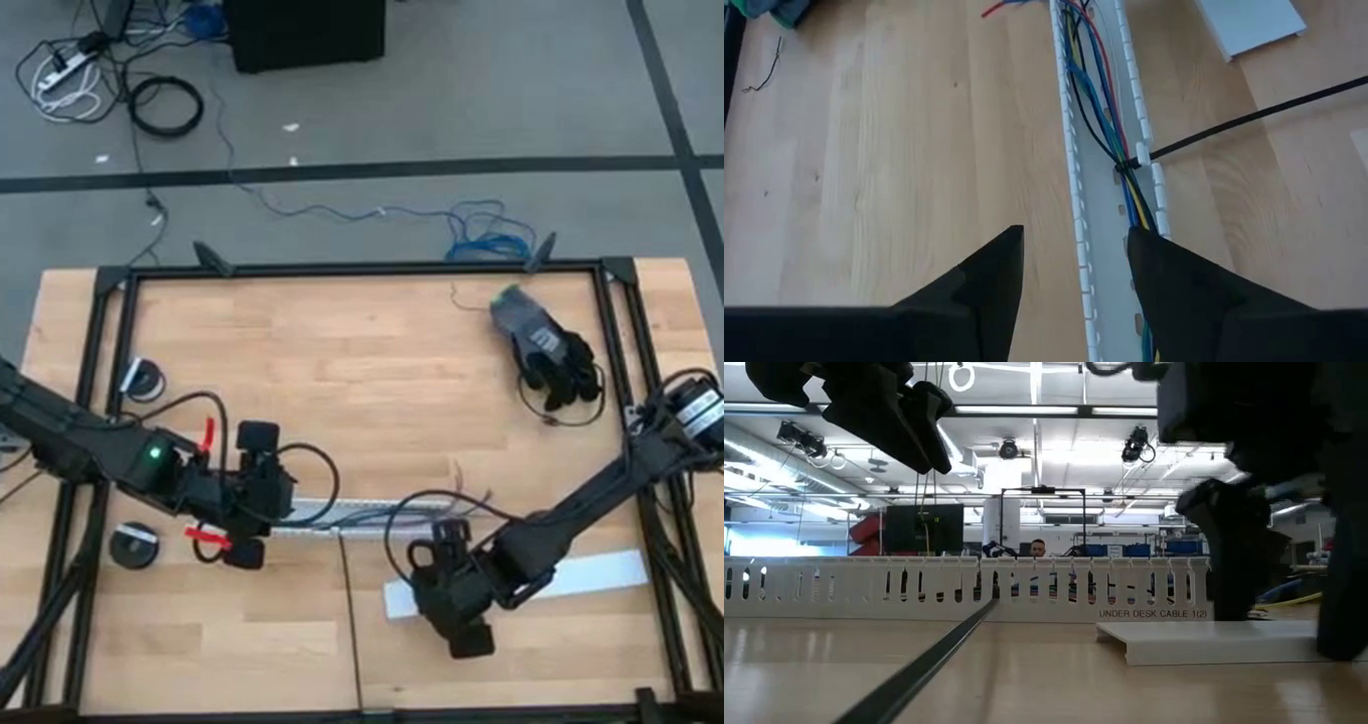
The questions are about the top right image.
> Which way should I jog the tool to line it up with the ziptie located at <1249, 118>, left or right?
Looks like right.
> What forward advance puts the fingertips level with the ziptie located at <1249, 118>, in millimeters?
Around 123 millimeters to go.
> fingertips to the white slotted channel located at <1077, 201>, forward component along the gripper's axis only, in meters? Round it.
The white slotted channel located at <1077, 201>: 0.08 meters.
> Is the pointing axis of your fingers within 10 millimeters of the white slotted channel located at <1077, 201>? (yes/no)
no
